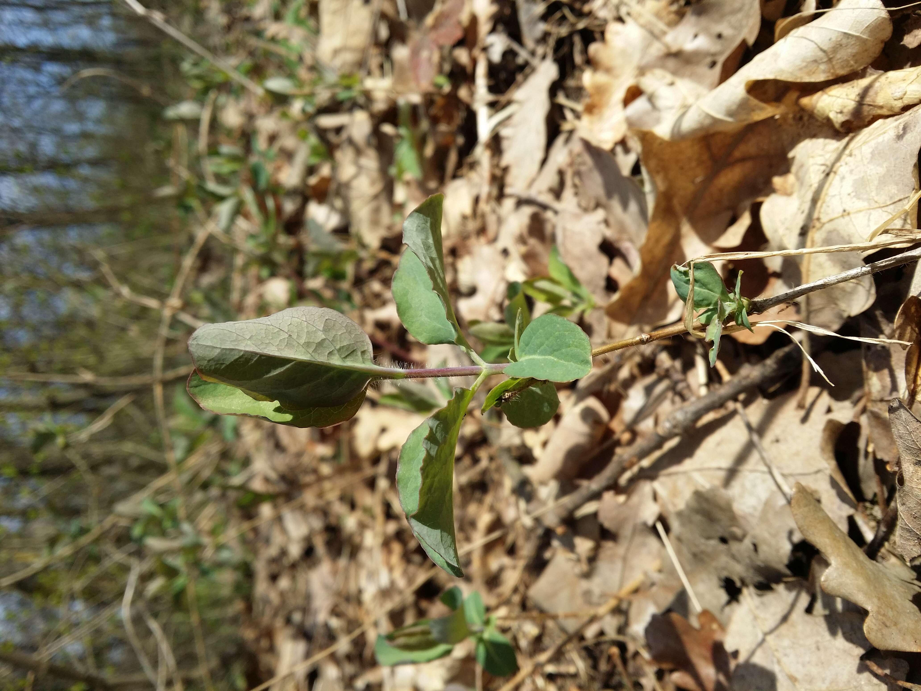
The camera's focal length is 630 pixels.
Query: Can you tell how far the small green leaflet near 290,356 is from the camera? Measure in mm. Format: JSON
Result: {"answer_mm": 113}
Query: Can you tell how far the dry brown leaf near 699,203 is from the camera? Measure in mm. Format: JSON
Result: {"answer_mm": 172}
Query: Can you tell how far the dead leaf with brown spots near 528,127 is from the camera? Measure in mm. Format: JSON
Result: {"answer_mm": 242}
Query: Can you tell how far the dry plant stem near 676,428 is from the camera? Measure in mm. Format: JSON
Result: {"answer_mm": 169}
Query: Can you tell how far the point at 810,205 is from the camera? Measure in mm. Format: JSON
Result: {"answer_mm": 145}
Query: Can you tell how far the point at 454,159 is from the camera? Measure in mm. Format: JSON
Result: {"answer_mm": 292}
